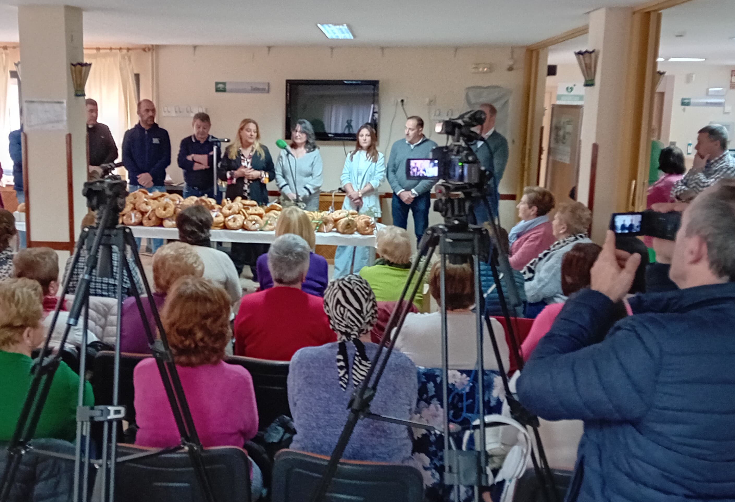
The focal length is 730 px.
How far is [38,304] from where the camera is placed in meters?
2.05

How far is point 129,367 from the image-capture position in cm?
253

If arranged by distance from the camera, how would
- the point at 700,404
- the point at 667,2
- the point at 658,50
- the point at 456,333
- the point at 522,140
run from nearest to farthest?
the point at 700,404 < the point at 456,333 < the point at 667,2 < the point at 658,50 < the point at 522,140

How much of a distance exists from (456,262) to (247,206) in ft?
10.9

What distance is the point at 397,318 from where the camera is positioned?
1868mm

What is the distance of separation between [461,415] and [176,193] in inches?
242

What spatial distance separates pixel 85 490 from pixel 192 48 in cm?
754

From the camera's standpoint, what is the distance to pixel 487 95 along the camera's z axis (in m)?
8.16

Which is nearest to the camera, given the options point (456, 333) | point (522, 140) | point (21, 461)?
point (21, 461)

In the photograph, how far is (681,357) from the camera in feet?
3.98

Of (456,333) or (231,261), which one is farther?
(231,261)

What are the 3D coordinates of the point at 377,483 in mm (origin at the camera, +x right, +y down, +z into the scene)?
(24, 594, 1855)

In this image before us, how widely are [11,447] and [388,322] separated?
3.24ft

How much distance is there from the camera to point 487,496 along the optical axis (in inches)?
79.8

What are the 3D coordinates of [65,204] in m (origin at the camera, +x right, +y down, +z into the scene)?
(-2.32, -0.36, 5.57)

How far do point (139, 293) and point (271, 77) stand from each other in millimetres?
6821

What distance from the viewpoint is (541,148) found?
8.72 metres

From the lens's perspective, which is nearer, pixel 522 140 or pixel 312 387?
pixel 312 387

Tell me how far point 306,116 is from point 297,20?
2509mm

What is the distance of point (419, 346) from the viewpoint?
2432 mm

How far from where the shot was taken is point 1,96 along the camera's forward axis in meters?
8.79

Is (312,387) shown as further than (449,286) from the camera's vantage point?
No

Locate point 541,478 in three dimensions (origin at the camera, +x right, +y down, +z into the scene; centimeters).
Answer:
(42, 55, 177)
